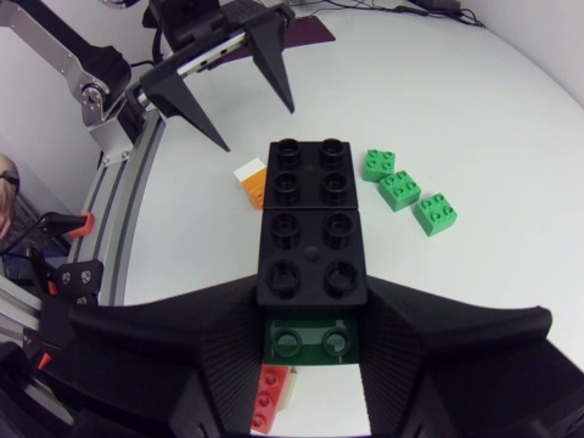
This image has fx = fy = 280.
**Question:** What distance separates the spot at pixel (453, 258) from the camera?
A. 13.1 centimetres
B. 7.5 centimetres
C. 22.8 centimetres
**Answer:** C

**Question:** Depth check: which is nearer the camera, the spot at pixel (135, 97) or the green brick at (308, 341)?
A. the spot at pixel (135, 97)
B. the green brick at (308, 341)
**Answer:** B

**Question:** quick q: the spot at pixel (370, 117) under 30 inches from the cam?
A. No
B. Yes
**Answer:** B

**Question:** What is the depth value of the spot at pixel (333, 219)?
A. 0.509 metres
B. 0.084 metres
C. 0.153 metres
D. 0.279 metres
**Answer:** B

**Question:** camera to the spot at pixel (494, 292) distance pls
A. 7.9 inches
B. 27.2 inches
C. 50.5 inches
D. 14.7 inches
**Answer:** A

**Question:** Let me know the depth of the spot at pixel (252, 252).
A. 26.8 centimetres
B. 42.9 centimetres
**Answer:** A

